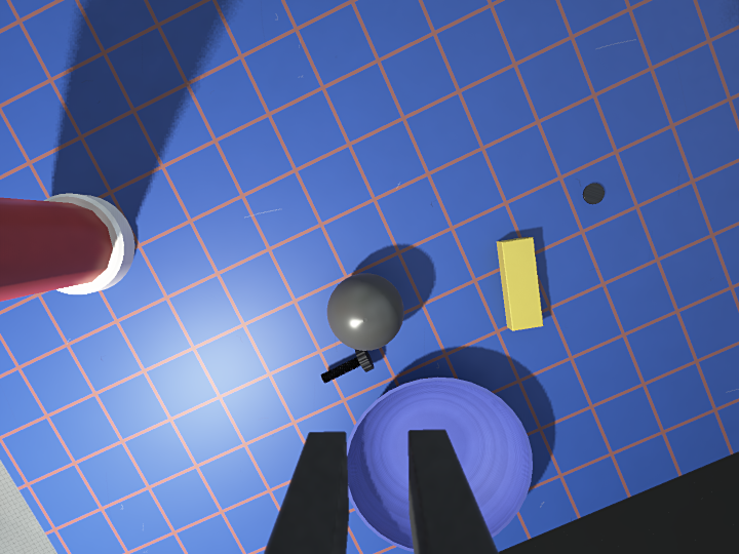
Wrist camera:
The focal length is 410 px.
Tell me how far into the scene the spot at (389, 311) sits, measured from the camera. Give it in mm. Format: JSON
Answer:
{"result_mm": 329}
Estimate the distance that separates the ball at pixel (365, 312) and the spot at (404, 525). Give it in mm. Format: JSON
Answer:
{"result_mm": 222}
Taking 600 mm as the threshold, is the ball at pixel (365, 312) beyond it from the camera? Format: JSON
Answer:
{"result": false}
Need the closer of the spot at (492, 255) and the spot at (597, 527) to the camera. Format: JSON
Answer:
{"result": "spot at (492, 255)"}
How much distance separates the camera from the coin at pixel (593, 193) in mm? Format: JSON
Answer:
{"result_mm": 375}
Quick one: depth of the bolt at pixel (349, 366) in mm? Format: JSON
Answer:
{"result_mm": 381}
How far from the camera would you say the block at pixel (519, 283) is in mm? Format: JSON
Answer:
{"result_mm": 370}
